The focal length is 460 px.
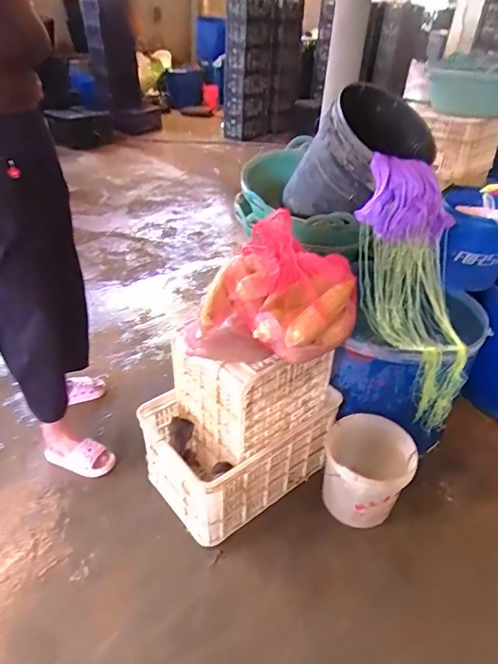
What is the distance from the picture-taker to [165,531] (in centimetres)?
130.8

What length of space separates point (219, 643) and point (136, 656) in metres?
0.193

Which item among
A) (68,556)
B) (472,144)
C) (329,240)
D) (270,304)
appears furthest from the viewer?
(472,144)

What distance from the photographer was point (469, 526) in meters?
1.389

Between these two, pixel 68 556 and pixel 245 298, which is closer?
pixel 245 298

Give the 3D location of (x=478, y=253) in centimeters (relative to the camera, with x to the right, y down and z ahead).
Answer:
(74.2, -25.3, 150.1)

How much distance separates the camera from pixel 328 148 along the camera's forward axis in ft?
4.493

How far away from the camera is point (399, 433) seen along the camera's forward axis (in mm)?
1347

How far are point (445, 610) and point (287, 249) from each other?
3.338 ft

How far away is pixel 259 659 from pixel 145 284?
1995 mm

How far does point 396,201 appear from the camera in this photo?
128.3 centimetres

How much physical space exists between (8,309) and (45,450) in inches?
19.55

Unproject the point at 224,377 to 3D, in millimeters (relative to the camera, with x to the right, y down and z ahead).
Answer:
(-61, 114, 1135)

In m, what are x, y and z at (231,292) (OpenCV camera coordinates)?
(-0.042, -0.093, 1.098)

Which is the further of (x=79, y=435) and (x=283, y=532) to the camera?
(x=79, y=435)

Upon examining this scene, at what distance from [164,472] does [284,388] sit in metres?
0.472

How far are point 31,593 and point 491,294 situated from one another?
65.88 inches

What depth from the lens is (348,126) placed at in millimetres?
1328

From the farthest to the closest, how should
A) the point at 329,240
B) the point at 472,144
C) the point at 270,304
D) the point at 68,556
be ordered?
the point at 472,144, the point at 329,240, the point at 68,556, the point at 270,304

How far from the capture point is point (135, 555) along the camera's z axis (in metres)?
1.251

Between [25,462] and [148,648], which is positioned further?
[25,462]

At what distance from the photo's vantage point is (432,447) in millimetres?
1592

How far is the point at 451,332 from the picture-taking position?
1.372 metres
